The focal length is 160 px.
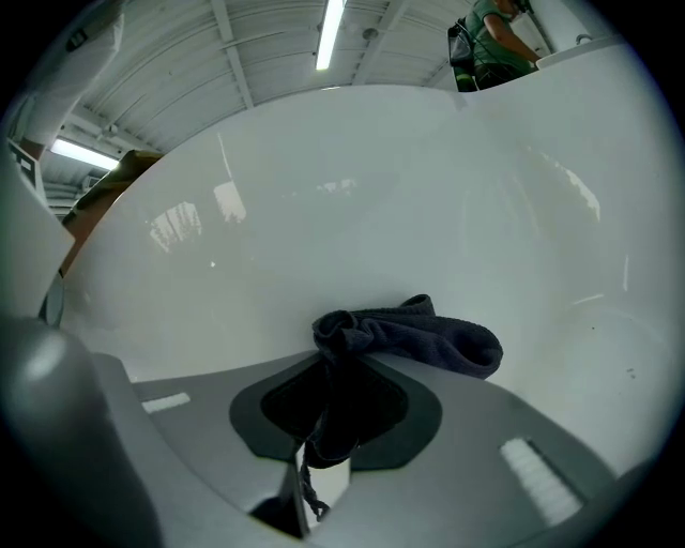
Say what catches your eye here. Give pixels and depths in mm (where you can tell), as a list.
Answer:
- bathtub (354, 181): 119 mm
- dark cloth (428, 335)

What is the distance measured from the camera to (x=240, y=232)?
0.099 m

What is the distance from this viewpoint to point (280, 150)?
0.339 ft

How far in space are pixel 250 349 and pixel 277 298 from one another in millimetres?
45

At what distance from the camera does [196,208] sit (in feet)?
0.291

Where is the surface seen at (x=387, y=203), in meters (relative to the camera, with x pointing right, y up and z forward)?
(0.038, 0.056, 0.126)

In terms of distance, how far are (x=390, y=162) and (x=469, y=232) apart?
113 mm

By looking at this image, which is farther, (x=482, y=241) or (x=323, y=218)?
(x=482, y=241)

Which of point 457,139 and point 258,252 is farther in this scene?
point 457,139

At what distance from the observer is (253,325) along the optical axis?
10.4 centimetres

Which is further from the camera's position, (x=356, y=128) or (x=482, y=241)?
(x=482, y=241)

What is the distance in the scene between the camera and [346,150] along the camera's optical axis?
0.116m

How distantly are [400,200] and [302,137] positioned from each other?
0.098 metres

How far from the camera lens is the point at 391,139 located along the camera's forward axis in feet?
0.410

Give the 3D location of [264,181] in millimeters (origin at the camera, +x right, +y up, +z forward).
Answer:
(-56, 65, 102)

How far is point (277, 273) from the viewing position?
108 millimetres

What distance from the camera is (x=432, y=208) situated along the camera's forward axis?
5.40 inches

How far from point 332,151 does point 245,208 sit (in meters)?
0.081
